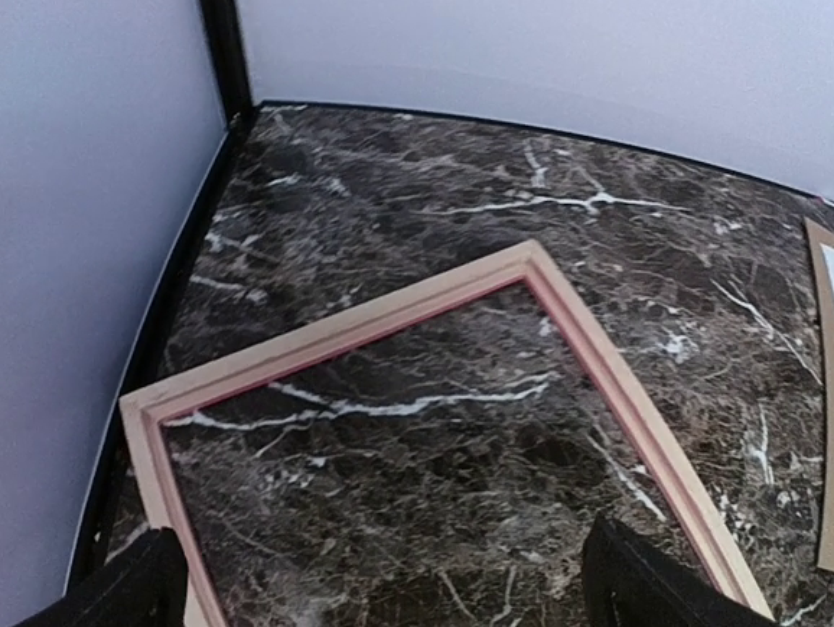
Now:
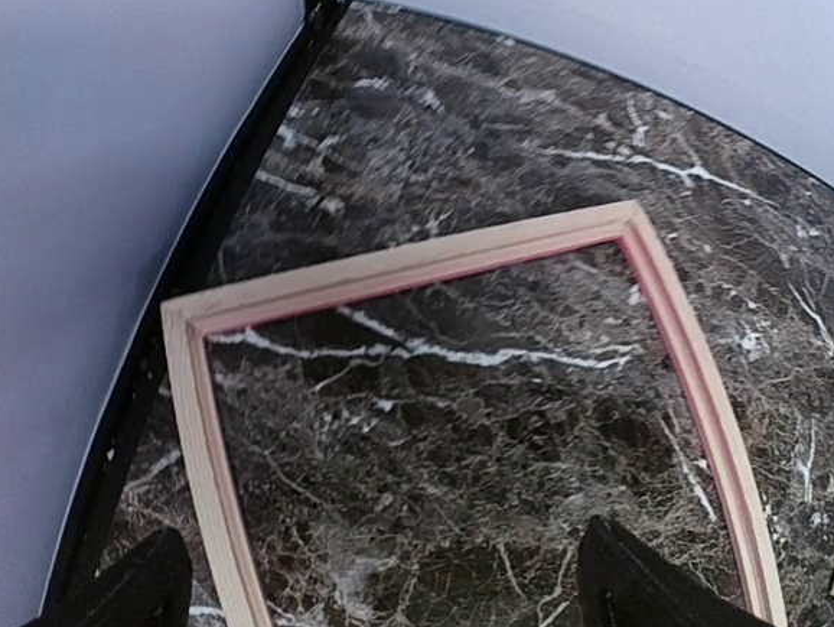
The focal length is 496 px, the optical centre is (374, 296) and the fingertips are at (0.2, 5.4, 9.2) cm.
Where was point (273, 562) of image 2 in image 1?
[238, 609]
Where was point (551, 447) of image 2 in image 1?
[479, 478]
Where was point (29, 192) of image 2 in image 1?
[0, 313]
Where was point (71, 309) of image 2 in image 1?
[50, 410]
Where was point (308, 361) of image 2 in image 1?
[248, 433]
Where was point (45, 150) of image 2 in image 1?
[8, 277]
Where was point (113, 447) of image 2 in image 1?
[99, 530]
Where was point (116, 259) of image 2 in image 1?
[80, 365]
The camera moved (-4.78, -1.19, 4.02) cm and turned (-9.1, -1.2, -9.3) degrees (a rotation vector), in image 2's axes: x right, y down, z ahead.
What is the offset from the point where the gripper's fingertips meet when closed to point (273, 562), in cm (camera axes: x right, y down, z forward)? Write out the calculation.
In image 1: (238, 609)
Lens distortion: too large to triangulate
Depth by eye ≈ 23.7 cm
Right of the camera ≈ -5.4 cm
Down from the camera ≈ 14.3 cm
From the fingertips = (right, down, depth) - fingertips = (-5.4, 14.3, 23.7) - (0.2, 5.4, 9.2) = (-5.6, 8.9, 14.5) cm
If I closed now, would that point be between the fingertips? no
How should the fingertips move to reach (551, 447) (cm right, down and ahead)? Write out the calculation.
In image 1: (479, 478)
Lens distortion: too large to triangulate
Depth by eye ≈ 27.2 cm
Right of the camera ≈ 10.5 cm
Down from the camera ≈ 8.9 cm
From the fingertips = (right, down, depth) - fingertips = (10.5, 8.9, 27.2) - (0.2, 5.4, 9.2) = (10.3, 3.5, 18.0) cm
If I closed now, would that point be between the fingertips? no
